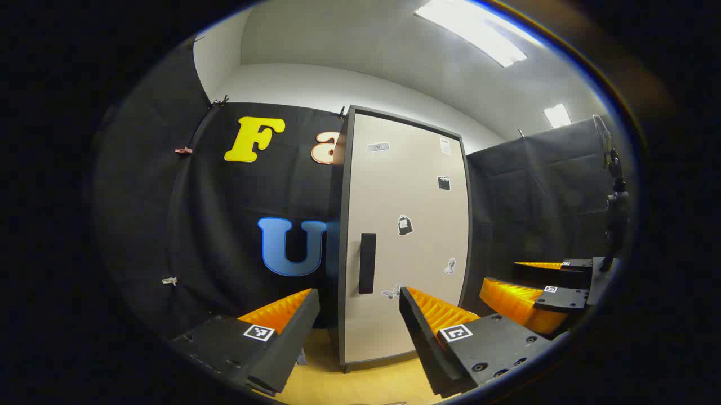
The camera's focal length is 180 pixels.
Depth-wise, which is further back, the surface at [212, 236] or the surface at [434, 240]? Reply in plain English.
Farther: the surface at [212, 236]
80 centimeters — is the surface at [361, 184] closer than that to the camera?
Yes.
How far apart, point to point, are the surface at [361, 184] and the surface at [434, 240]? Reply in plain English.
It's about 24.7 centimeters.
